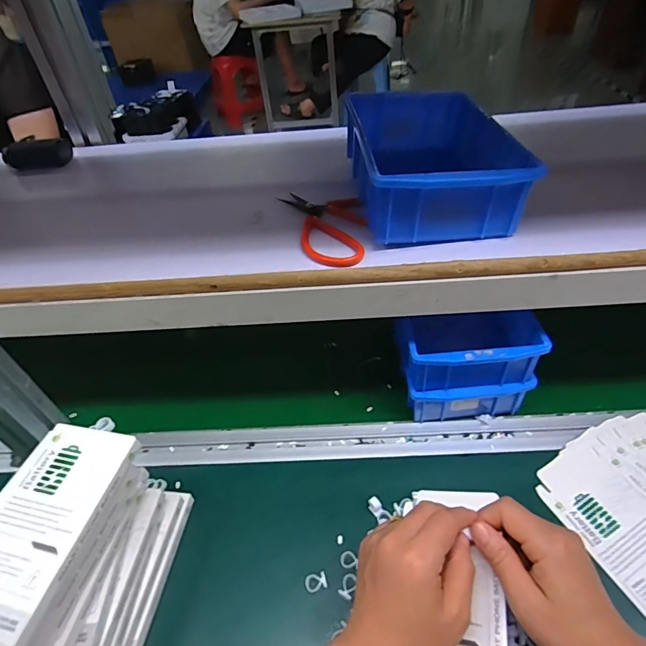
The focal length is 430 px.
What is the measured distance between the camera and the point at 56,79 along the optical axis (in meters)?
0.516

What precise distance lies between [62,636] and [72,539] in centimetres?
7.3

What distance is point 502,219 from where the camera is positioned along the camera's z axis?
1.111 ft

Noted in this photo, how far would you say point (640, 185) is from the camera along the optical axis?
53.9cm

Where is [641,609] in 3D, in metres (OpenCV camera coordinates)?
(0.261, 0.233, 0.364)

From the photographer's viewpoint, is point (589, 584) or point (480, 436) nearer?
point (589, 584)

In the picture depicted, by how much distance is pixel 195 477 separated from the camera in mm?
477

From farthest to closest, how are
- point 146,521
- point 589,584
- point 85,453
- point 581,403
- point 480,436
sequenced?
point 581,403
point 480,436
point 146,521
point 85,453
point 589,584

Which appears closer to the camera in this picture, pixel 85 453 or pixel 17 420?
pixel 85 453

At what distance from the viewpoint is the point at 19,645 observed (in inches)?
10.85

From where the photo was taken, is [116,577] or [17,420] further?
[17,420]

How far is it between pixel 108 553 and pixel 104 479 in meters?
0.069

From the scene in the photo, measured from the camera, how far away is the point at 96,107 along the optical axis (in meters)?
0.557

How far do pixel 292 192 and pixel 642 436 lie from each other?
0.440m

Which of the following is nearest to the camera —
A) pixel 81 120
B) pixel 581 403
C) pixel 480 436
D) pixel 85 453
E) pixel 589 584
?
pixel 589 584

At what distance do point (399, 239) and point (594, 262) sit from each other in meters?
0.157

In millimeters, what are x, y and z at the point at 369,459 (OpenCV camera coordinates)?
(50, 145, 471)

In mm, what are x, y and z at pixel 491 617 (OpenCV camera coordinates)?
(124, 214, 327)

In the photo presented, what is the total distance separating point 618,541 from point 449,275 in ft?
0.942

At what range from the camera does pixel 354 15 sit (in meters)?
2.345

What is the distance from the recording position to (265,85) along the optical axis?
8.299 ft

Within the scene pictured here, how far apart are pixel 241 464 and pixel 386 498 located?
16.0 cm

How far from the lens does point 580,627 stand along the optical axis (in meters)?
0.286
